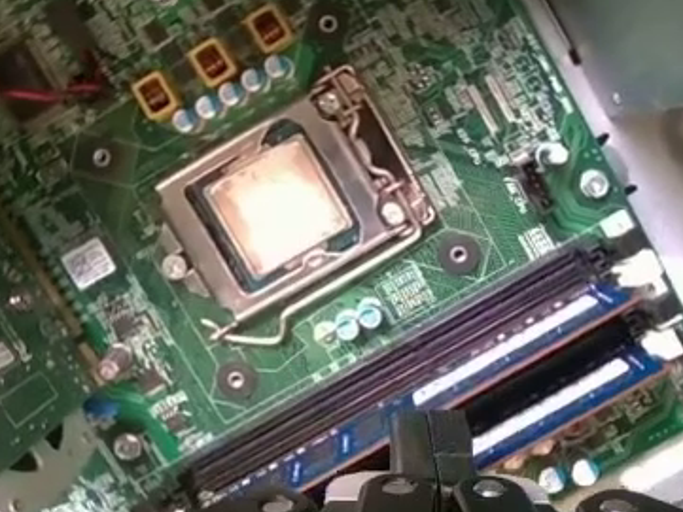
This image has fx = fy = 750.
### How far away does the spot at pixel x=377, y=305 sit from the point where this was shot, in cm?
21.7cm

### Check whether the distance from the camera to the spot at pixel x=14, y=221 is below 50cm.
Yes

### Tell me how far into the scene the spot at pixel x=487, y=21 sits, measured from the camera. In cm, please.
20.6cm

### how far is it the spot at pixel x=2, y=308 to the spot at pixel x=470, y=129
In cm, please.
13.3cm

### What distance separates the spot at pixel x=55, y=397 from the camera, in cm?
19.1cm

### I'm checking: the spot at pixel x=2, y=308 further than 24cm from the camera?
No

